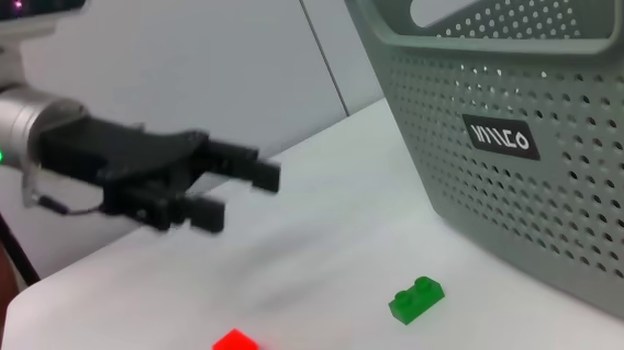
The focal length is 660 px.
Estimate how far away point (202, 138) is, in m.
0.456
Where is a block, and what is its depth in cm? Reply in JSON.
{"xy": [411, 302], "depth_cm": 41.0}
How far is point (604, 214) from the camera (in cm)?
30.6
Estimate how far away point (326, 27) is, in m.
0.807
